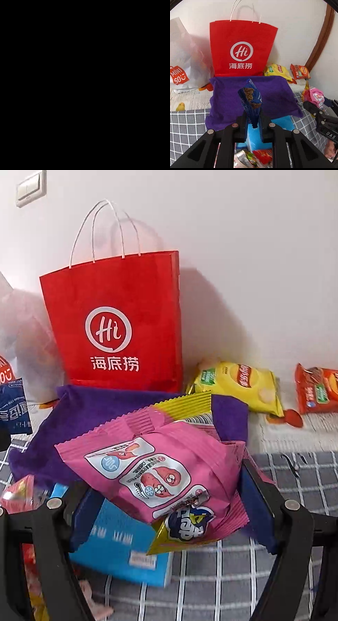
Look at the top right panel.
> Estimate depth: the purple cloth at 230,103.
Roughly 29.1cm.
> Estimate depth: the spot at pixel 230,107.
Roughly 28.0cm.
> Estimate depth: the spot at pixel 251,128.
Roughly 19.3cm.
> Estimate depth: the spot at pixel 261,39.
Roughly 25.2cm.
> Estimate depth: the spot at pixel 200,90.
Roughly 30.3cm.
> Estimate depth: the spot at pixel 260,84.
Roughly 38.5cm.
